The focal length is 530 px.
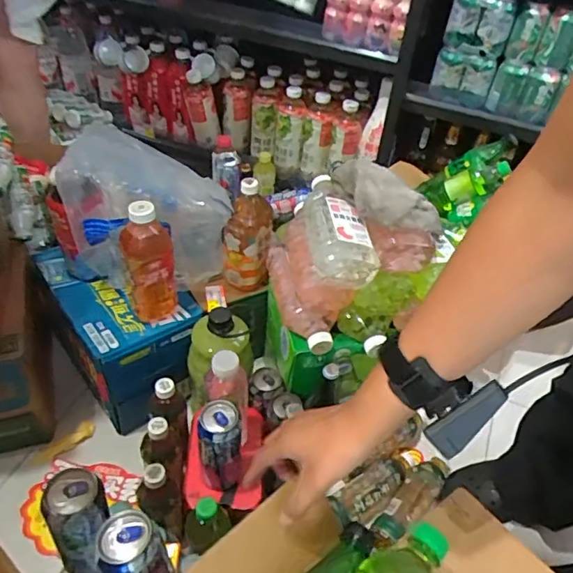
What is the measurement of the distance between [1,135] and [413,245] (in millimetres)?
754

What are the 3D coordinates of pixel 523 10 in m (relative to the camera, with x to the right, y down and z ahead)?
(0.471, -0.549, 1.055)

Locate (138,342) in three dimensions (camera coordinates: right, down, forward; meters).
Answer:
(-0.250, 0.095, 0.895)

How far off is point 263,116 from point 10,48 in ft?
2.05

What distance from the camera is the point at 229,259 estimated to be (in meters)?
1.00

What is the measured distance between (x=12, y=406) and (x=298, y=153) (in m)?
0.93

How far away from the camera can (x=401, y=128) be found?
1.26 m

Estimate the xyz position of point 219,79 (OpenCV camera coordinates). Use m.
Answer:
(-0.182, -0.561, 1.434)

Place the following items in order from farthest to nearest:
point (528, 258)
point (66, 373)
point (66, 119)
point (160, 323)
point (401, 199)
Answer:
point (66, 119)
point (66, 373)
point (160, 323)
point (401, 199)
point (528, 258)

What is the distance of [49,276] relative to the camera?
39.35 inches

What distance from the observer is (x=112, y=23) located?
4.629 ft

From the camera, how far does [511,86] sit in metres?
1.15

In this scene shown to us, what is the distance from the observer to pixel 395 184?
2.705ft

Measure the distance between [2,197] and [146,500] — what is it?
602 millimetres

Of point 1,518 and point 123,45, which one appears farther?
point 123,45

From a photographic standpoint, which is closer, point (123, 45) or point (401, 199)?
point (401, 199)

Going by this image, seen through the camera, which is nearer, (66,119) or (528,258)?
(528,258)

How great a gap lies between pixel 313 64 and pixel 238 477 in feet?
3.68

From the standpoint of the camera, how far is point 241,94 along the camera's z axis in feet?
4.70

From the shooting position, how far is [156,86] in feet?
4.84

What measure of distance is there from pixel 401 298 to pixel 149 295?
42.7 cm

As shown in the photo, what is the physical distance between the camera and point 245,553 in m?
0.45

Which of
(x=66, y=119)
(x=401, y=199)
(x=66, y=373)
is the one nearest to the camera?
(x=401, y=199)
